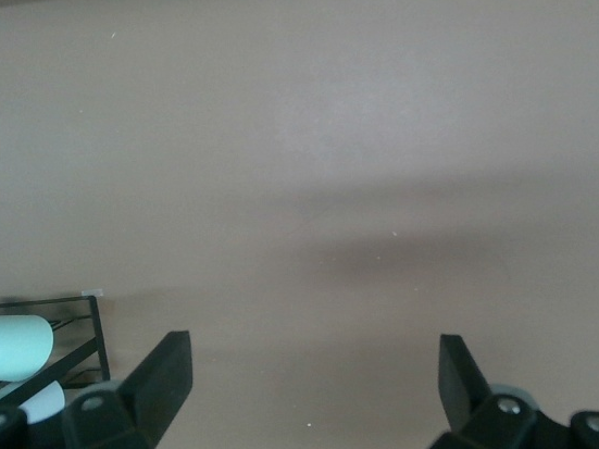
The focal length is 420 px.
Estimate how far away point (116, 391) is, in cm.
11.3
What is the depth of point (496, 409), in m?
0.10
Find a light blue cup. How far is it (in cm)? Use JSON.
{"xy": [24, 335], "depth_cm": 49.0}
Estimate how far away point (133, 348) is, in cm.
59.4
